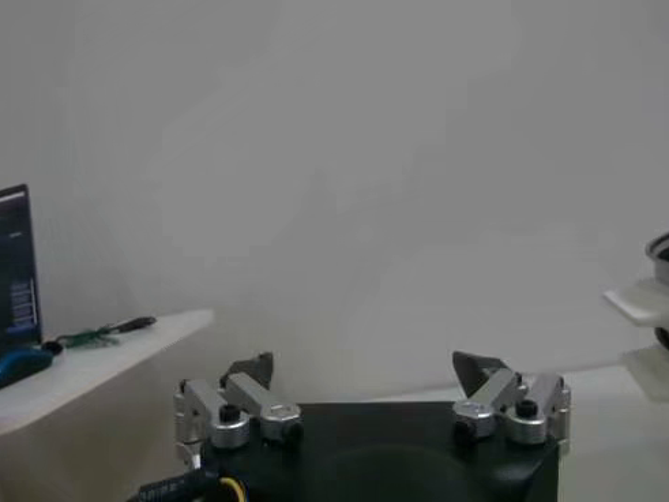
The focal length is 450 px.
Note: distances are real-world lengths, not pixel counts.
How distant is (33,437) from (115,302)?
405mm

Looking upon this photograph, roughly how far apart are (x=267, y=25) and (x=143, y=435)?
2.640ft

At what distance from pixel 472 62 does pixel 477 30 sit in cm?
4.3

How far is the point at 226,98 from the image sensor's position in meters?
0.763

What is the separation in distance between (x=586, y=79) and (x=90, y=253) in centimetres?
89.3

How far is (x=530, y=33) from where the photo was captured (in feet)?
2.079

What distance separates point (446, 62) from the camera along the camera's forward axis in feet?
2.189

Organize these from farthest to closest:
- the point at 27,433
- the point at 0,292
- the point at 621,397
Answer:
1. the point at 27,433
2. the point at 0,292
3. the point at 621,397

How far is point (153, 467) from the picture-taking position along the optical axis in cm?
90.4

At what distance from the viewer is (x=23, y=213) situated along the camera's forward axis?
2.314 ft

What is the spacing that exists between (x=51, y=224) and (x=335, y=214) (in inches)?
22.81

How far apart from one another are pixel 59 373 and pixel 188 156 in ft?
1.417

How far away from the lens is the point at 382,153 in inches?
27.93

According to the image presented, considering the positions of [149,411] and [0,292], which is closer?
[0,292]

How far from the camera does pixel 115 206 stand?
2.765 feet

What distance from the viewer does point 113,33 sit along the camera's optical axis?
0.800 meters

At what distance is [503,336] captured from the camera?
699 mm

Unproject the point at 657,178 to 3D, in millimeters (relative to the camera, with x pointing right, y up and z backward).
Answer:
(447, 101, -617)

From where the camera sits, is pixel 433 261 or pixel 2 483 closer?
pixel 433 261

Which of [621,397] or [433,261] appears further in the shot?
[433,261]

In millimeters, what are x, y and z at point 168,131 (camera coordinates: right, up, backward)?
(-294, 210, -798)

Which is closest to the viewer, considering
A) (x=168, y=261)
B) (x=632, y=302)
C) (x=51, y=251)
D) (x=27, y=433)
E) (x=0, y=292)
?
(x=632, y=302)

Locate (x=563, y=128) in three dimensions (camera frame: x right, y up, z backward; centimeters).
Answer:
(32.7, 17.4, -63.9)
